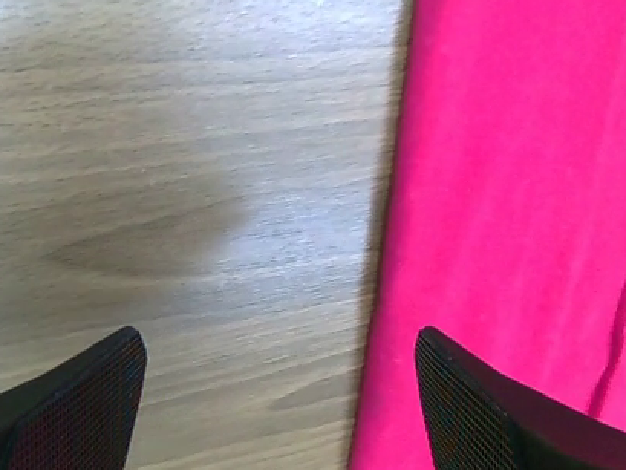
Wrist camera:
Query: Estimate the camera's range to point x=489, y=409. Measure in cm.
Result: Close to 9.3 cm.
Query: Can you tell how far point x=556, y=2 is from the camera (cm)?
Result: That's 22.9 cm.
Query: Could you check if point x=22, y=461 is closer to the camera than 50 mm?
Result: No.
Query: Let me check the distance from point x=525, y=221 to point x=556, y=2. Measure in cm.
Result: Close to 8.4 cm.
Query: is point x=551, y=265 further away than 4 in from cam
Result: Yes.
